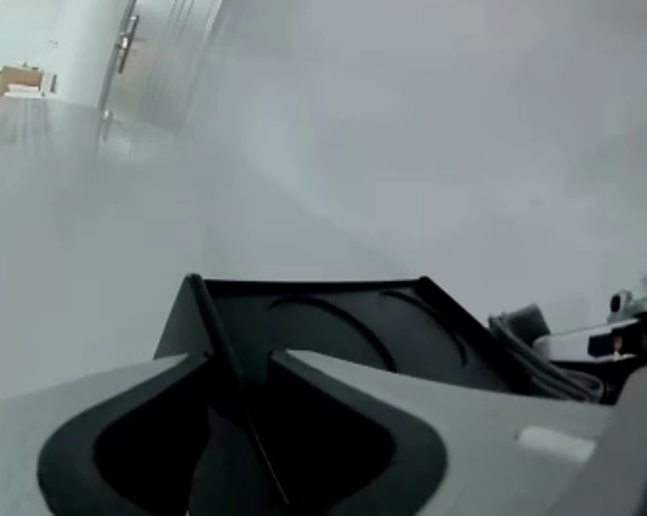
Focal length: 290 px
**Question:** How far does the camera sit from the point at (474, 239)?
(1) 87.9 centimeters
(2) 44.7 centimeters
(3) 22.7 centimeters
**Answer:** (2) 44.7 centimeters

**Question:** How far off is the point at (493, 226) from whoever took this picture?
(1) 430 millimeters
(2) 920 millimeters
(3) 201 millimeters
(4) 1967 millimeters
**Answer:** (1) 430 millimeters

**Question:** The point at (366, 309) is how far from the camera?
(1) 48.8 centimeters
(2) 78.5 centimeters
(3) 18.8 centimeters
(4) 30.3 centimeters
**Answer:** (3) 18.8 centimeters

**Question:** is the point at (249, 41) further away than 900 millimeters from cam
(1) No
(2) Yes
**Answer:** (1) No

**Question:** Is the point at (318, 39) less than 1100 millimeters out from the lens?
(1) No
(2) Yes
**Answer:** (2) Yes

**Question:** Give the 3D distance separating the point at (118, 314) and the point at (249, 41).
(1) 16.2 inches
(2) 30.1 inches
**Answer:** (2) 30.1 inches

